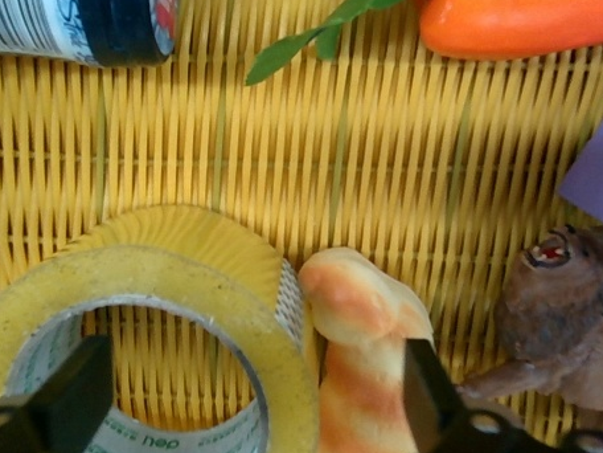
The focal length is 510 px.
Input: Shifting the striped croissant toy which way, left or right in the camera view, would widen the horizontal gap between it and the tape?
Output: right
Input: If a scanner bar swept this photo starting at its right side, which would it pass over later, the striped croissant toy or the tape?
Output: the tape
